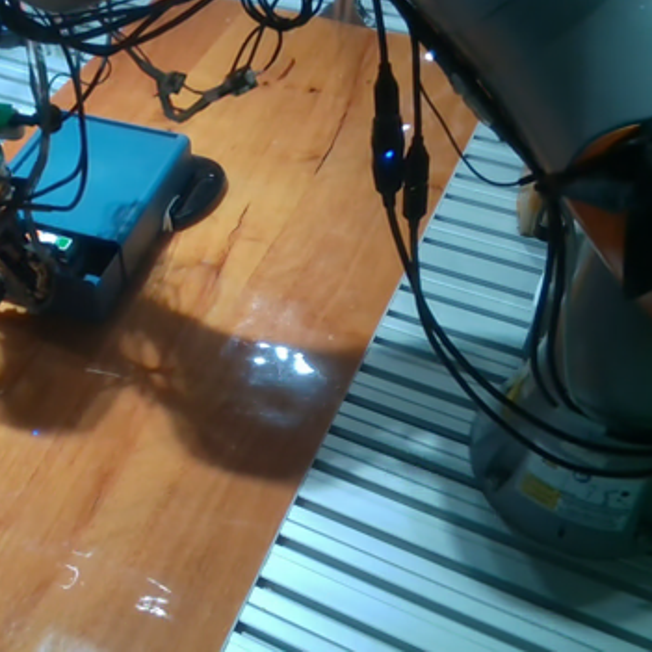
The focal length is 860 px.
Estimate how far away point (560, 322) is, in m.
0.693
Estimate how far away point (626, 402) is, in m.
0.656
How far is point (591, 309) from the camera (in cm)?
67.7
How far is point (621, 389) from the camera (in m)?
0.658
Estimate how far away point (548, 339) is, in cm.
69.9
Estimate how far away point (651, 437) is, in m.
0.660
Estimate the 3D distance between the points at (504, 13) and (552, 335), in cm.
30.6
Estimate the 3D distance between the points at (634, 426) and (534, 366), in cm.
8.9
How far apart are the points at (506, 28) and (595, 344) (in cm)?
29.3
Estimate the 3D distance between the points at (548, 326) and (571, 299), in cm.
2.8
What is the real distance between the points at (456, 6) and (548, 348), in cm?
32.0
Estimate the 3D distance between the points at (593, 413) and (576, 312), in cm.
8.0
